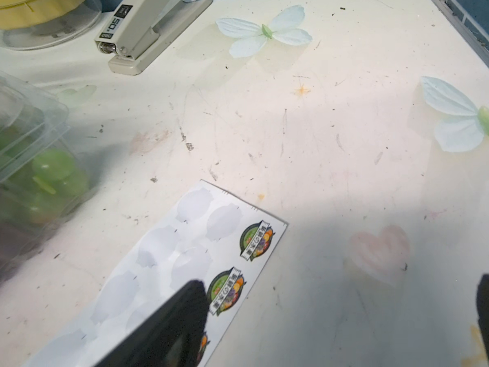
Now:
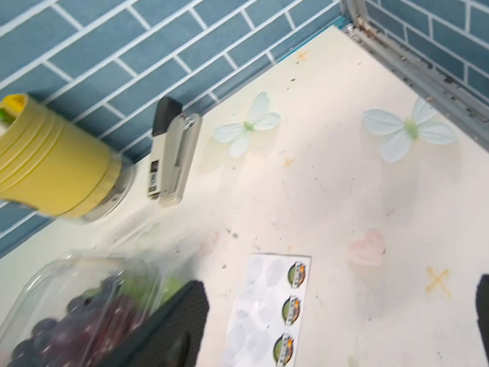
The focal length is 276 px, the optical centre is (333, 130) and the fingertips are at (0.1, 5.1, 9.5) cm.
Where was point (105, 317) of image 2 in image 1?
out of view
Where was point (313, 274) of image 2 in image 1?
[281, 251]
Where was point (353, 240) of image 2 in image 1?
[361, 230]
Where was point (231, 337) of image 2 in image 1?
[110, 287]
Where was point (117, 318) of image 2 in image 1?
out of view
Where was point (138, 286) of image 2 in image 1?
out of view
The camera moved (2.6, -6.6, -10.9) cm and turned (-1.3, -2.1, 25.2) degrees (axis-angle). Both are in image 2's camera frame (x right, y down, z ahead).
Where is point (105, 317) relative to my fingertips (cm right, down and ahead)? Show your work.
Match in image 1: out of view, so can't triangulate
Estimated depth ≈ 24.2 cm
Right of the camera ≈ -20.2 cm
Down from the camera ≈ 15.3 cm
Offset = (right, down, depth) − fingertips = (-20.2, 15.3, 24.2) − (0.1, 5.1, 9.5) = (-20.3, 10.2, 14.7) cm
Between the fingers? no
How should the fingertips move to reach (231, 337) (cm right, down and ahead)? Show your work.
Match in image 1: (110, 287)
Lens distortion: small, but non-square pixels can throw off triangulation
Estimated depth ≈ 27.4 cm
Right of the camera ≈ -10.2 cm
Down from the camera ≈ 19.1 cm
Offset = (right, down, depth) − fingertips = (-10.2, 19.1, 27.4) − (0.1, 5.1, 9.5) = (-10.3, 14.0, 17.9) cm
Between the fingers? no
